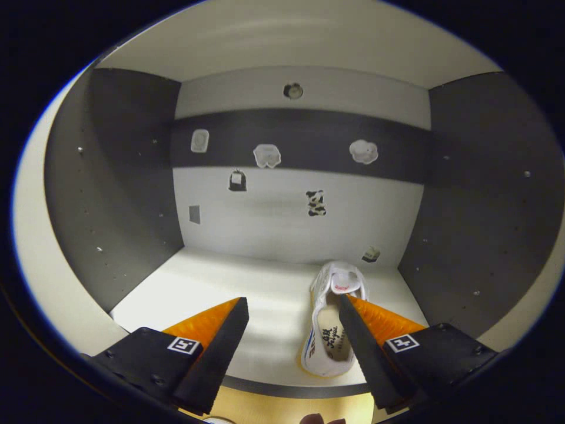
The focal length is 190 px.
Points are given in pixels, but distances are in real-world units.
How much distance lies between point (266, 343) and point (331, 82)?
45.7cm

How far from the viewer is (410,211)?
0.988ft

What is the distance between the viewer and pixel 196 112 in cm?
29.5

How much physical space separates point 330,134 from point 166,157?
0.315 meters

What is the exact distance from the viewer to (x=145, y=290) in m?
0.244

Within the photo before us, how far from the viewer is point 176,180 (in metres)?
0.351

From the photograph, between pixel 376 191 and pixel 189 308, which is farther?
pixel 376 191

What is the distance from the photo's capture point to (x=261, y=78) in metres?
0.260

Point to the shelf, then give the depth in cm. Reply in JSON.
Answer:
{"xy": [246, 291], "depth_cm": 28.6}

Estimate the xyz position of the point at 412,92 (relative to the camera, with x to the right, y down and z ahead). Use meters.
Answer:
(0.235, -0.256, 0.219)

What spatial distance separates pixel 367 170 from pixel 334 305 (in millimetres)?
246

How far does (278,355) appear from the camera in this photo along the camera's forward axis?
0.541 ft

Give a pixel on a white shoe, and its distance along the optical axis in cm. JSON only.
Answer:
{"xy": [331, 330], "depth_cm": 15.8}

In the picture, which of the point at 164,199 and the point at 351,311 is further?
the point at 164,199

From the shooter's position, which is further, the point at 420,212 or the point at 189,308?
the point at 420,212

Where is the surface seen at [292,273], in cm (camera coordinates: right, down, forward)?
(1.9, 13.1, 33.9)

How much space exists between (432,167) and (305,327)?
0.351 meters

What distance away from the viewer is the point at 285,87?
0.263 metres

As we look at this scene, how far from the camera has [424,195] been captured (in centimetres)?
27.5
